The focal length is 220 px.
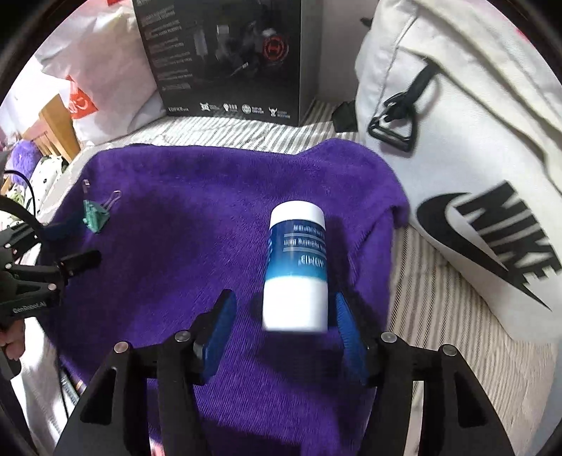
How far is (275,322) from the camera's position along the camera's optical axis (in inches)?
3.90

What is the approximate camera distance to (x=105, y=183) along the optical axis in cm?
19.5

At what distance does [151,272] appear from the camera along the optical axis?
0.15 metres

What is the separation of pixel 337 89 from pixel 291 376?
32.5 centimetres

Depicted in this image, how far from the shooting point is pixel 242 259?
0.493 ft

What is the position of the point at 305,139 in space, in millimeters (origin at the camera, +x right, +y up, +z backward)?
(26, 99, -229)

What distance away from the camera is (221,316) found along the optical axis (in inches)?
3.26

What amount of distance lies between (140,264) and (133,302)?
32 millimetres

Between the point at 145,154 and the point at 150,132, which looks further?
the point at 150,132

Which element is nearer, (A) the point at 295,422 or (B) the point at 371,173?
(A) the point at 295,422

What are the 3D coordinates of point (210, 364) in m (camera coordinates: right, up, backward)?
(-0.024, -0.045, -0.059)

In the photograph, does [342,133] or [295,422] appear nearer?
[295,422]

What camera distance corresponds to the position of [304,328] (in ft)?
0.32

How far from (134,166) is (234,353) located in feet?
0.67

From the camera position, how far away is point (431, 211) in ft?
0.41

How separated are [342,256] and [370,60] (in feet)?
0.48

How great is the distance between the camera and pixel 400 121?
0.360ft
